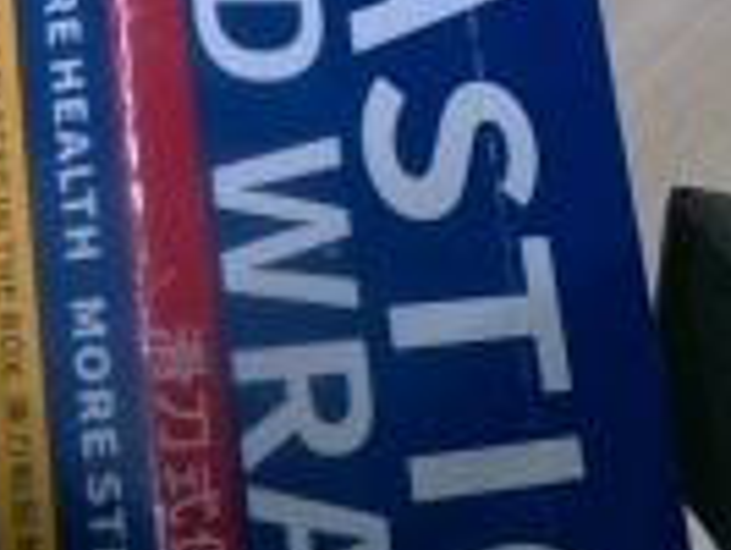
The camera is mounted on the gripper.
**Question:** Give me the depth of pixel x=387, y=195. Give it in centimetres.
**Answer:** From where the picture was taken, pixel x=387, y=195 is about 8.4 cm away.

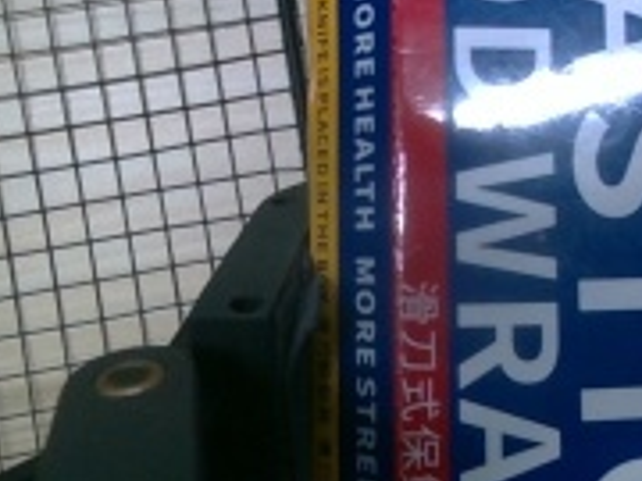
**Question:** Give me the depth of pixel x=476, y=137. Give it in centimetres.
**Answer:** From where the picture was taken, pixel x=476, y=137 is about 7.8 cm away.

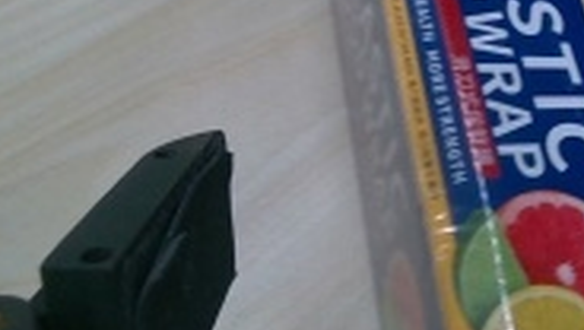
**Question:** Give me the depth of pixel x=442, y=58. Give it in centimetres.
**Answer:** From where the picture was taken, pixel x=442, y=58 is about 14.4 cm away.

